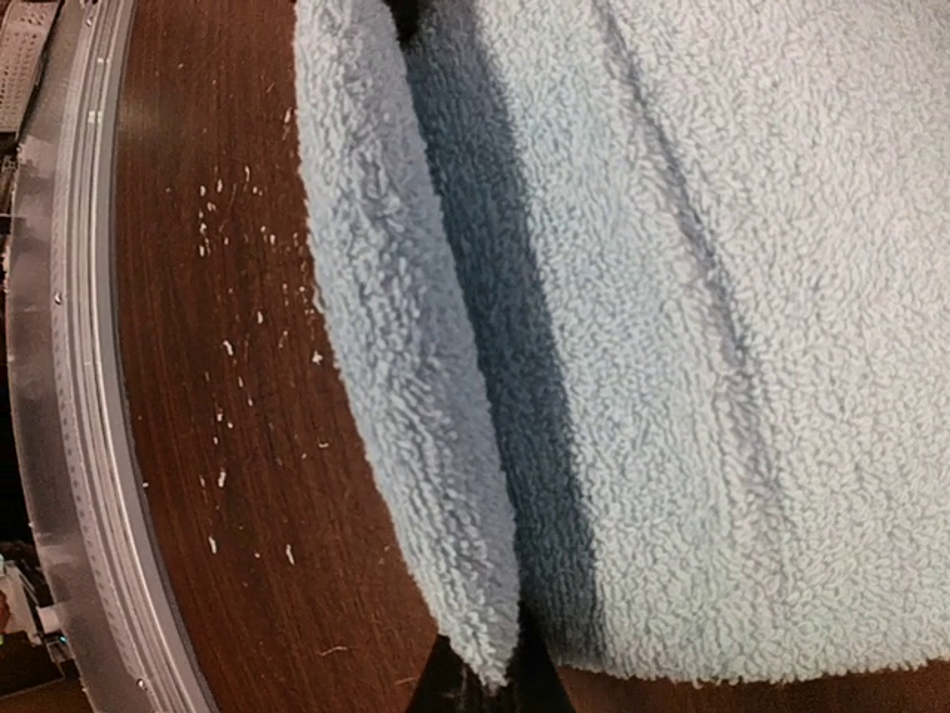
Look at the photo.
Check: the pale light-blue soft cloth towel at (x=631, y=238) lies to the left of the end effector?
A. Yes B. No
B
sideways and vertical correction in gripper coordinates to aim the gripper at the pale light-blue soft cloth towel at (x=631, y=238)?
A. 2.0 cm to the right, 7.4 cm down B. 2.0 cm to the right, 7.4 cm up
B
